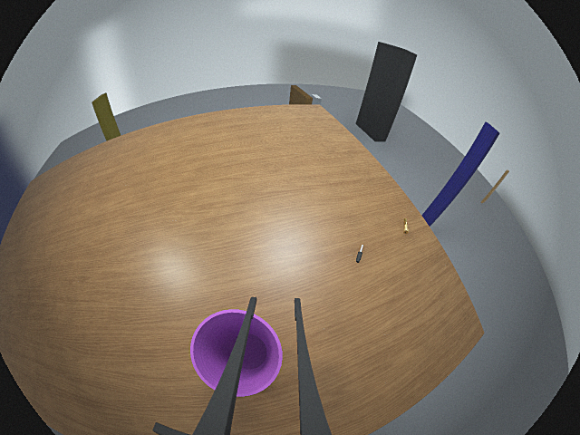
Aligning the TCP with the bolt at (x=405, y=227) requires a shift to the right.
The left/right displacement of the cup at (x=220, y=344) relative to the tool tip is 0.074 metres to the left.
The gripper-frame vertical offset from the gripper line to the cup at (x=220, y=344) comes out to 0.098 metres down.
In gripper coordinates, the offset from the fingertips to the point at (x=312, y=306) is 0.047 metres to the right, 0.101 metres down and 0.104 metres forward.
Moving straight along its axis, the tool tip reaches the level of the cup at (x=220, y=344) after 0.019 metres.
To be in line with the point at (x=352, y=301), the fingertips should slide 0.115 metres to the right.
